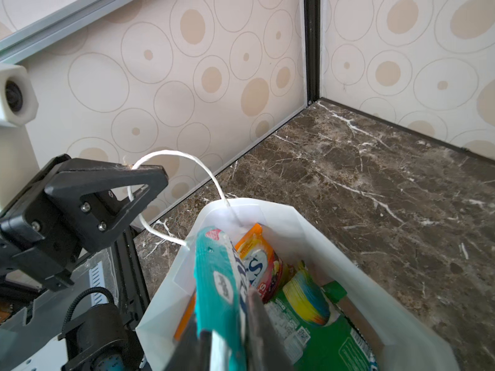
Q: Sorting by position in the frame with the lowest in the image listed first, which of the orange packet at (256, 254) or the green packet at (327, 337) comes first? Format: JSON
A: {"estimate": "the green packet"}
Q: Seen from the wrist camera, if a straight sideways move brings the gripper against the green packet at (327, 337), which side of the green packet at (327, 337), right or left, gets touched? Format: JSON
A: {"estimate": "left"}
